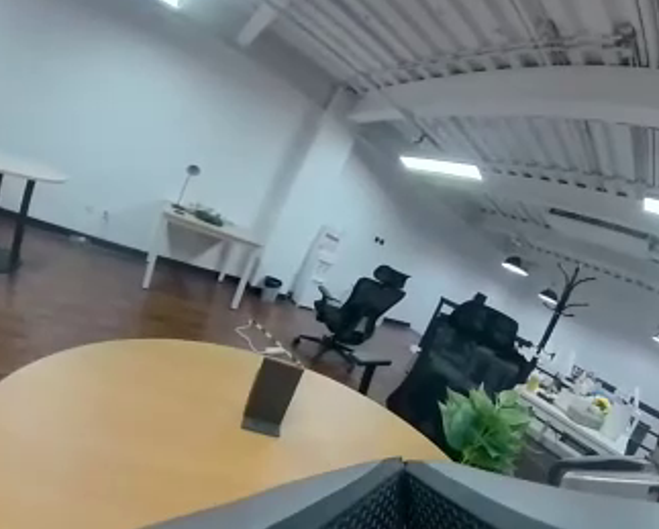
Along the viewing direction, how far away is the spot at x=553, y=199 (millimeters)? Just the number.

3306

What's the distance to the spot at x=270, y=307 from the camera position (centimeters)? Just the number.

386.5

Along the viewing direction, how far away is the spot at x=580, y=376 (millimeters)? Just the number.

2224

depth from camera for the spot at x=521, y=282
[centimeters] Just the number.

438.0

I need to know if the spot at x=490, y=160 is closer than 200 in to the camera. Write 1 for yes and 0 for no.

1

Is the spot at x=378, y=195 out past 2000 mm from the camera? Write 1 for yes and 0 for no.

1

